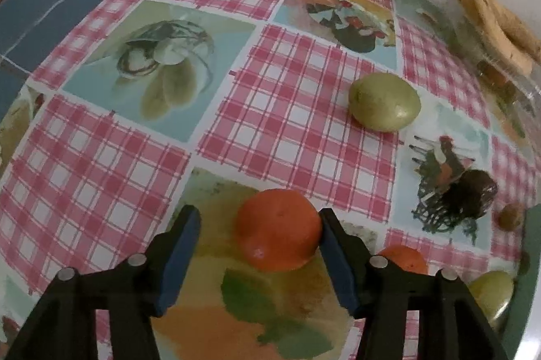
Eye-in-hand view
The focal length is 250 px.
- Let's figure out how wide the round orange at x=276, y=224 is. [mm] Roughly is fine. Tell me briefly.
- Best guess: 38 millimeters.
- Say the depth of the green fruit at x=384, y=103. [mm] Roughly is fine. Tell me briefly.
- The green fruit at x=384, y=103 sits about 134 millimeters away.
